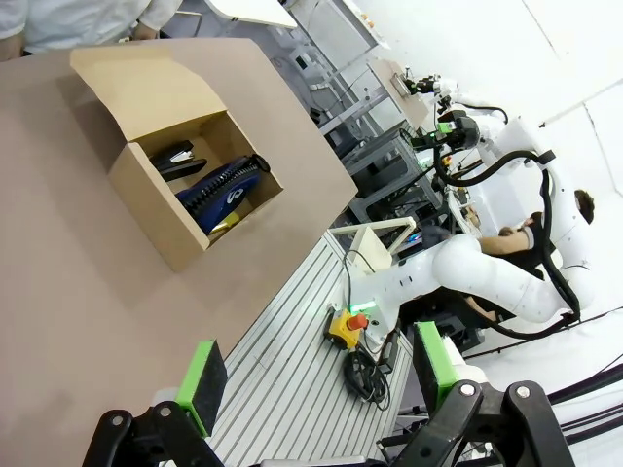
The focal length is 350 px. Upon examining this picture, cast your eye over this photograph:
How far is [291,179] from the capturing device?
2.691ft

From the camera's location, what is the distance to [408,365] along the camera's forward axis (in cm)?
114.3

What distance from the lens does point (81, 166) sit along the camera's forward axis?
42.0 cm

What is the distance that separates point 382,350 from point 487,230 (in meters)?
1.81

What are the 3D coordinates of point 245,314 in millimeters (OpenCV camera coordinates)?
(-110, 124, 557)

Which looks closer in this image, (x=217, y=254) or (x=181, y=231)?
(x=181, y=231)

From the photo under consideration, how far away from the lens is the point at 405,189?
102.99 inches

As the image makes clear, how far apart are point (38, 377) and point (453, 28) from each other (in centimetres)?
428.6

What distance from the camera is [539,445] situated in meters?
0.07

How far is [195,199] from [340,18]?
4.03 metres

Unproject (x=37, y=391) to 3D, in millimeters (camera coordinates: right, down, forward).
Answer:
(-301, 167, 271)

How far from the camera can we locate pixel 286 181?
799 mm

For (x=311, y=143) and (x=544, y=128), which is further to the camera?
(x=544, y=128)

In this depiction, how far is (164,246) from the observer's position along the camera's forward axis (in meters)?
0.47

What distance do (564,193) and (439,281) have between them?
39.5 cm

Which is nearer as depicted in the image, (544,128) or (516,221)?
(516,221)

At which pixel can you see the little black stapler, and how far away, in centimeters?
(175, 155), 54.5 centimeters

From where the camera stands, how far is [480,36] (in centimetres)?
314.8
